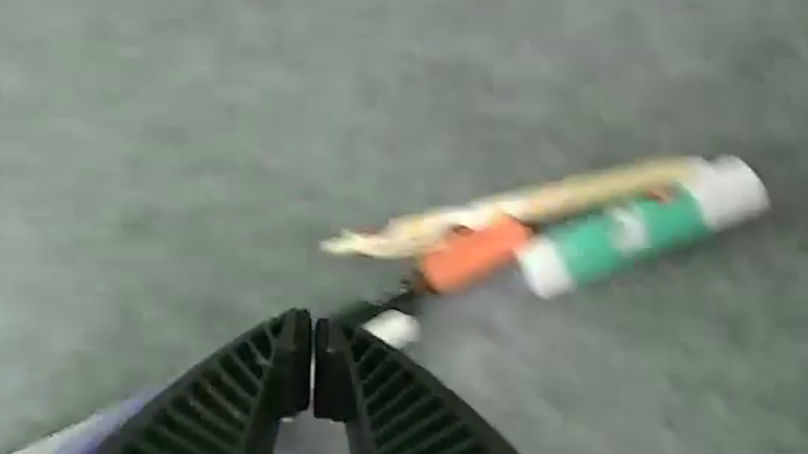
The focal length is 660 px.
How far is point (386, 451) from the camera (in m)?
0.10
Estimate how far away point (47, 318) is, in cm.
31.2
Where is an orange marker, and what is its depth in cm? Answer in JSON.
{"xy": [468, 254], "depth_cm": 25.8}
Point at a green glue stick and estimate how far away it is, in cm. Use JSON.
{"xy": [579, 253], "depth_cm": 23.9}
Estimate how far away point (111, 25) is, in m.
0.37
